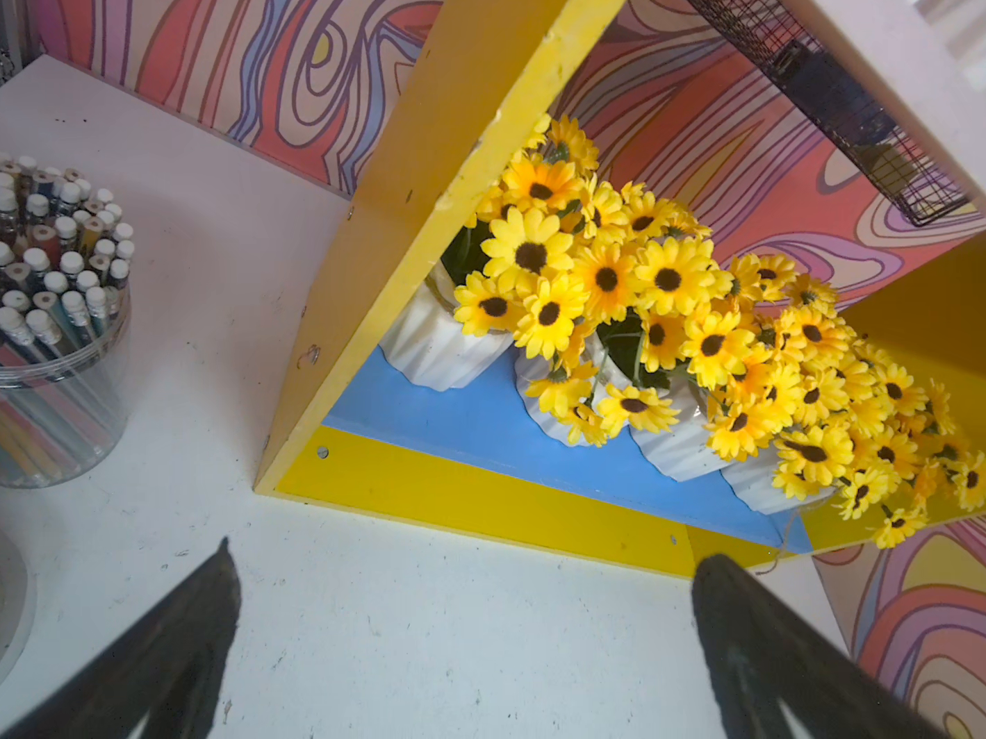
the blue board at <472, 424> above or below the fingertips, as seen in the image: above
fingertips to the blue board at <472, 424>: 8.8 in
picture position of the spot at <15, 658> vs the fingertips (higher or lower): lower
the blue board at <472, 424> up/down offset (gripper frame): down: 4.7 in
